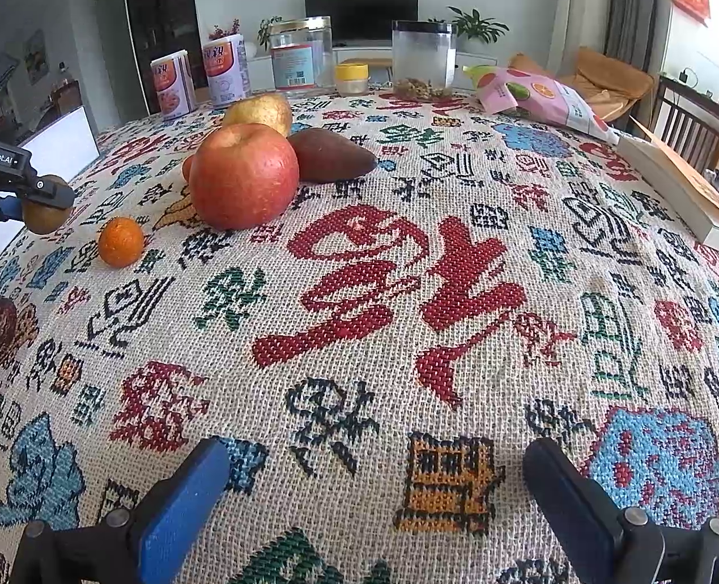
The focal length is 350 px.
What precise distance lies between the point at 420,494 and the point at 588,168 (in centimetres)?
32.6

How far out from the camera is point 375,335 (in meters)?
0.141

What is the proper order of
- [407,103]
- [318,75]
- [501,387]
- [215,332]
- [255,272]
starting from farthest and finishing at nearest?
1. [318,75]
2. [407,103]
3. [255,272]
4. [215,332]
5. [501,387]

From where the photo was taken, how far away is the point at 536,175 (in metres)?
0.250

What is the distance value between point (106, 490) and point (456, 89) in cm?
57.3

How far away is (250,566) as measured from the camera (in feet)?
0.257

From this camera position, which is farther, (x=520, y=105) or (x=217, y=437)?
(x=520, y=105)

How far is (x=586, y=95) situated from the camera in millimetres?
1373

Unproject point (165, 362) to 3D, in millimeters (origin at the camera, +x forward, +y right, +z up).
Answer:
(136, -87, -28)

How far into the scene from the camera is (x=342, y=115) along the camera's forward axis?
0.368m

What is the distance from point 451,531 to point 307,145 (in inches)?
8.80

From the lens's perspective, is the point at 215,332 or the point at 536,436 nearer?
the point at 536,436

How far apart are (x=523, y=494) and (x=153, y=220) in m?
0.277

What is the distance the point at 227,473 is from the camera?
9.8 cm

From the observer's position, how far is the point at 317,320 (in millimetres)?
148

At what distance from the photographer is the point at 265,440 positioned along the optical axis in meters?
0.110

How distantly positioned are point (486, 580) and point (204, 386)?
0.124m

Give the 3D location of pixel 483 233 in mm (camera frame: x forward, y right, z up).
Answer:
(190, 70, 35)

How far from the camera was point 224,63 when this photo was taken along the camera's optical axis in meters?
0.408

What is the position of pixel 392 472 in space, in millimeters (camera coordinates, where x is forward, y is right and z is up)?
(101, 11, -57)

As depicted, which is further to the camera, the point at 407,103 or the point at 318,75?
the point at 318,75

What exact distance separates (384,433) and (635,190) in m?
0.333

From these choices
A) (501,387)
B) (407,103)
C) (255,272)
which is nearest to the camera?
(501,387)
